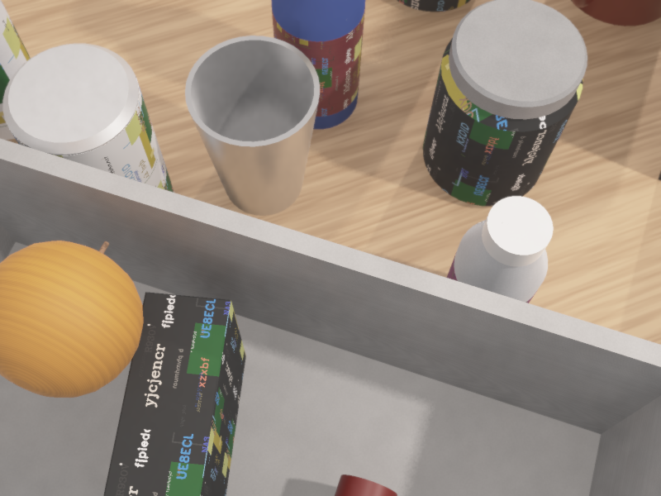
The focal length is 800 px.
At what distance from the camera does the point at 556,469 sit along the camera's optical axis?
0.434 metres

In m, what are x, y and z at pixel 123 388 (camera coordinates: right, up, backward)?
(-0.116, -0.079, -0.449)

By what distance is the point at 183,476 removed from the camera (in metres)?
0.342

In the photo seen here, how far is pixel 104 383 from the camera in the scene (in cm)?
34.3

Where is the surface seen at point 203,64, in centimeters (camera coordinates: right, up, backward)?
(-6.8, 9.9, -43.0)

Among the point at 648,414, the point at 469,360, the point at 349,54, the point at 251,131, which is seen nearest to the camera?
the point at 648,414

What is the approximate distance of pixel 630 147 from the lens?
52.5 cm

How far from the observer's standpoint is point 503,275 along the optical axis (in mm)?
377

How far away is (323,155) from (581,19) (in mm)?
216

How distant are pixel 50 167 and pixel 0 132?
15.8 centimetres

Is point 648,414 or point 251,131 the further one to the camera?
point 251,131

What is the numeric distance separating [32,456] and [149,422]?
0.397 feet

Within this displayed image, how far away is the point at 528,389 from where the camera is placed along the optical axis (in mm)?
417

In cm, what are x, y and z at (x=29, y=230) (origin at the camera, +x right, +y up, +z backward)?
(-17.2, 1.0, -45.7)

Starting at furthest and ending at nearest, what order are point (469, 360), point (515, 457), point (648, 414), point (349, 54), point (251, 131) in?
point (251, 131)
point (349, 54)
point (515, 457)
point (469, 360)
point (648, 414)

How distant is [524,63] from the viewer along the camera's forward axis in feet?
1.364

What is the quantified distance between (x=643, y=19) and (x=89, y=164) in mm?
398

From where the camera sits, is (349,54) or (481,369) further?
(349,54)

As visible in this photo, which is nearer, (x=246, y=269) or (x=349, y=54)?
(x=246, y=269)

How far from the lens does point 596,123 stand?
532 mm

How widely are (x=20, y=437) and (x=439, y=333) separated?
236 mm

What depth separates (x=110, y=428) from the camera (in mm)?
440

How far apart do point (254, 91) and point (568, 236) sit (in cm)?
21.3
